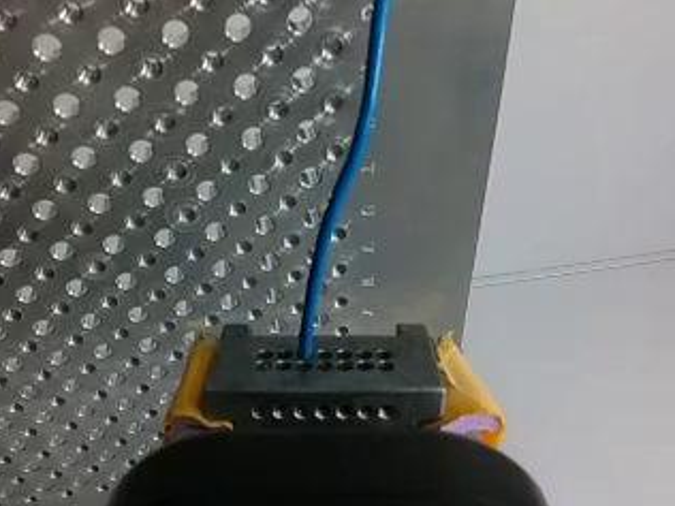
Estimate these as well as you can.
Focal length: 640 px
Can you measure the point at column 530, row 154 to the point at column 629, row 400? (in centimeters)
41.5 cm.
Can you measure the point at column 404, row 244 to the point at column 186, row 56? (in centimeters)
12.1 cm.
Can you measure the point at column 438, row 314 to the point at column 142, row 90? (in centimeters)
17.2 cm.
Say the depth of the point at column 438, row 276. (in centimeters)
29.6 cm.
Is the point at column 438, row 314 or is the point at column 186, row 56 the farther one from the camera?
The point at column 438, row 314.
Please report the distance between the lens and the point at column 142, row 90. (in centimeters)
21.6 cm.
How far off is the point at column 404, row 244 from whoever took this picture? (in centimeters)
28.0 cm.
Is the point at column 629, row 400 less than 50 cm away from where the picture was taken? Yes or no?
No.
